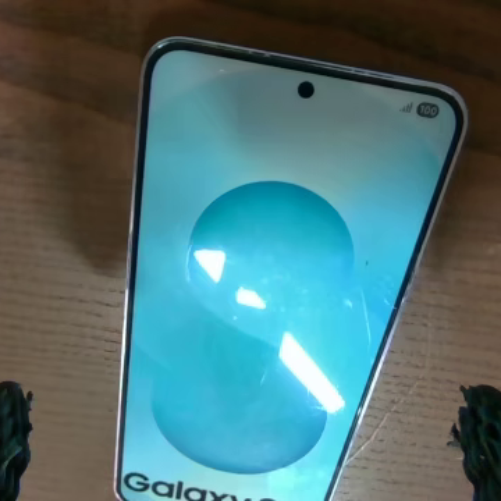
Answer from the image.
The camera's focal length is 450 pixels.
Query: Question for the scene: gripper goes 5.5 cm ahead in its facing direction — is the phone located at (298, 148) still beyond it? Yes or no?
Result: no
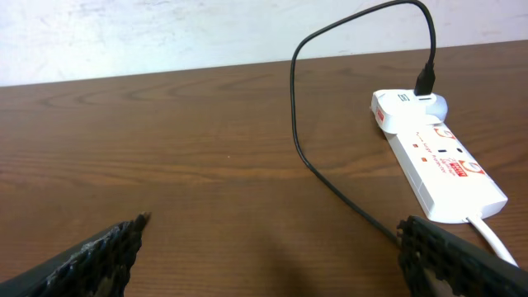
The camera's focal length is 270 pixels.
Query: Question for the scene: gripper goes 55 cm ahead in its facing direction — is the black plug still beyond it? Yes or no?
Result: no
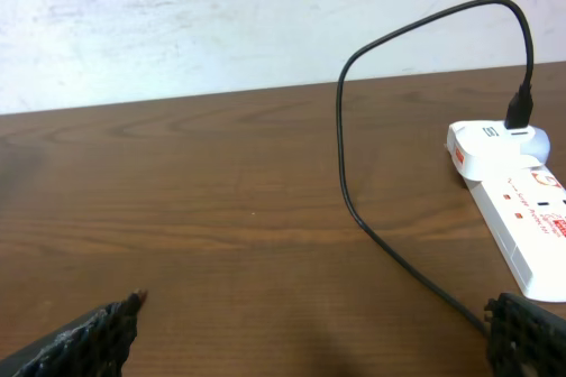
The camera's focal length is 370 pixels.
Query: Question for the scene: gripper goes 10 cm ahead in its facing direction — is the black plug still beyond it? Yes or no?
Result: yes
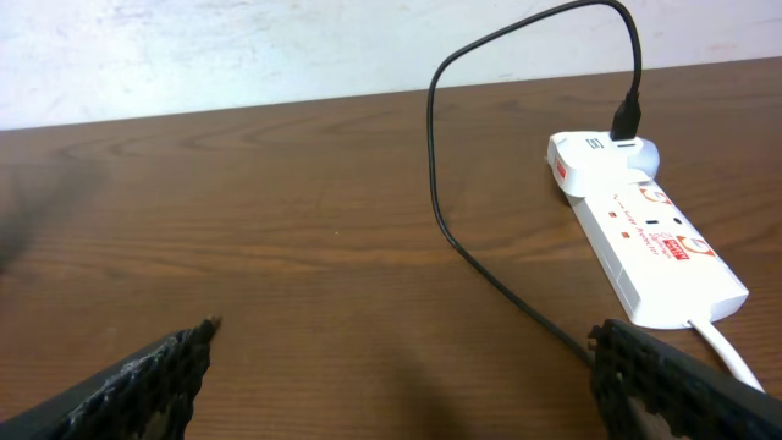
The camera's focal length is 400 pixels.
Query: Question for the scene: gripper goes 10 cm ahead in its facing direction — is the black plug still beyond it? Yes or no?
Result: yes
